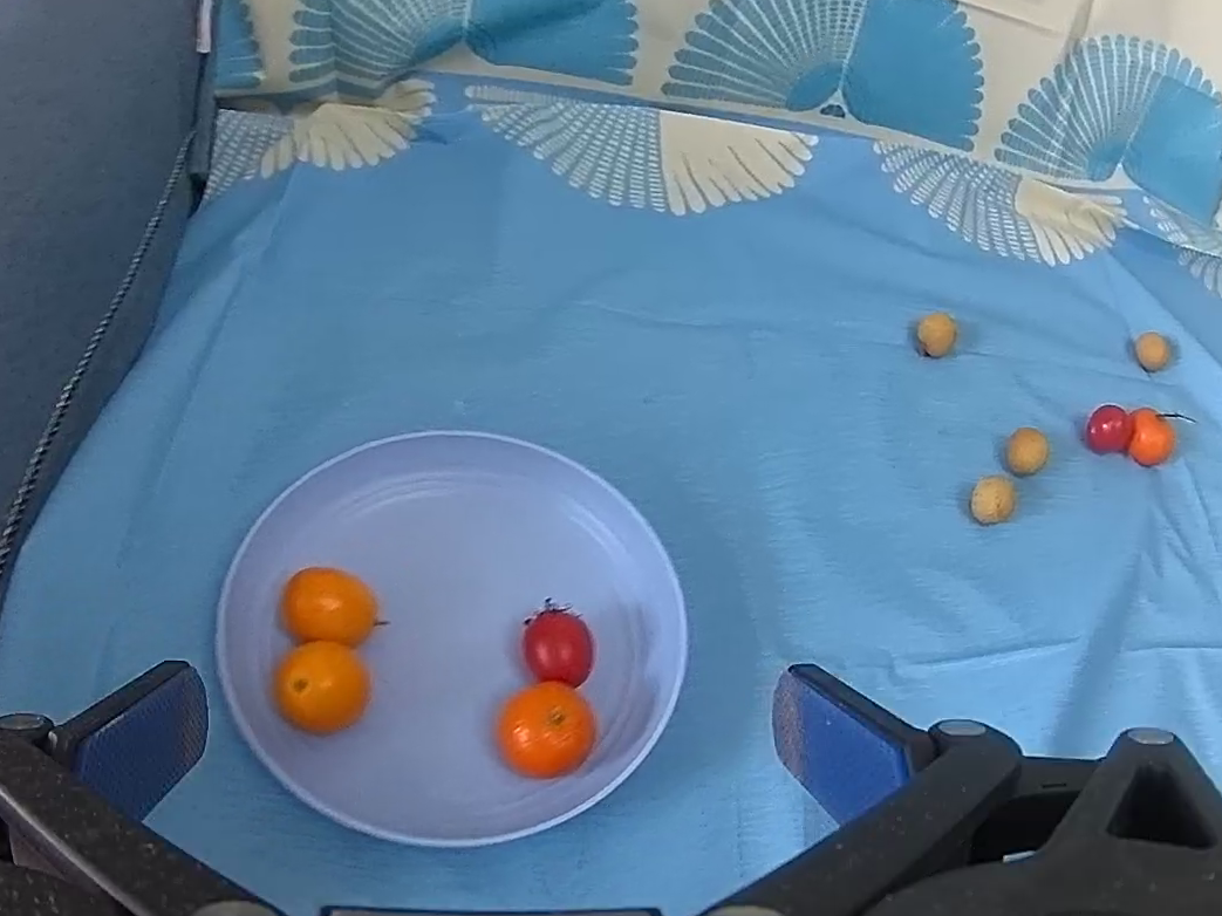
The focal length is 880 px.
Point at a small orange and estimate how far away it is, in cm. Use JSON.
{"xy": [321, 684], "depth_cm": 32.0}
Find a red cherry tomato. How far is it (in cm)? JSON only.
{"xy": [555, 642], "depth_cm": 34.3}
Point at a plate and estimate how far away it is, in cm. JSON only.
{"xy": [464, 531], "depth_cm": 39.4}
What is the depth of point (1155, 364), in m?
0.474
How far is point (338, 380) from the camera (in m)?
0.454
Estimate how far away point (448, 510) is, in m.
0.400
